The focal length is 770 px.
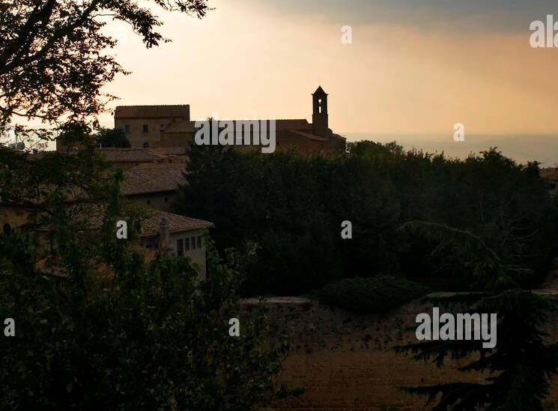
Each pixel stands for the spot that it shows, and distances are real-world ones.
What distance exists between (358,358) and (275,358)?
51.2 ft

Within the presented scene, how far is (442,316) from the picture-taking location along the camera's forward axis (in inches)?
908

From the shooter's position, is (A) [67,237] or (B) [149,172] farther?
(B) [149,172]

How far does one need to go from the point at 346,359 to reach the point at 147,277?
649 inches

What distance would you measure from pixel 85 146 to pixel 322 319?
482 inches

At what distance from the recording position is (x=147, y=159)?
55.9 meters

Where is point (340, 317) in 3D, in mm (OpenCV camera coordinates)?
(1877, 3439, 24045)

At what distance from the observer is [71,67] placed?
45.2 ft

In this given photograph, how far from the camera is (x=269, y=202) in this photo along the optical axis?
1330 inches

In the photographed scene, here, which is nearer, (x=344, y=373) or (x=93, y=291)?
(x=93, y=291)

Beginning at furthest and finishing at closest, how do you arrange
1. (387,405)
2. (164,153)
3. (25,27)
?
(164,153) > (387,405) > (25,27)

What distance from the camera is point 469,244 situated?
35.9ft

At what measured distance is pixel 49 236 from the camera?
30.6 feet

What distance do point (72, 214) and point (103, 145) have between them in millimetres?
68220

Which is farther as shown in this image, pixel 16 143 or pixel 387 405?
pixel 387 405

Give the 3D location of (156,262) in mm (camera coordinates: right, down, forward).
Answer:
(-1368, 642, 8595)

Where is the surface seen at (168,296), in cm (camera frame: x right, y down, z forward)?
(-119, 98, 829)

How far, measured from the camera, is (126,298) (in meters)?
7.95

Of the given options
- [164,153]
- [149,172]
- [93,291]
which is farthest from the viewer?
[164,153]

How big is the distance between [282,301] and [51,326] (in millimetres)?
16943

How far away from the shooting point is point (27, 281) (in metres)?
8.21

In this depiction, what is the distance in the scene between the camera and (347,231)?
28788 millimetres

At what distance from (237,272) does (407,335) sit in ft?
53.4
